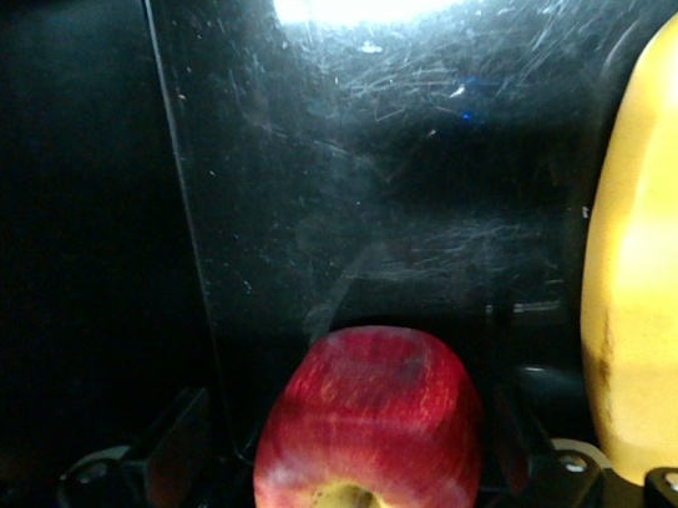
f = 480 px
Query: How far away from the fingertips is the small round red apple at pixel <370, 421>?
Options: 2 centimeters | 4 centimeters
Result: 4 centimeters
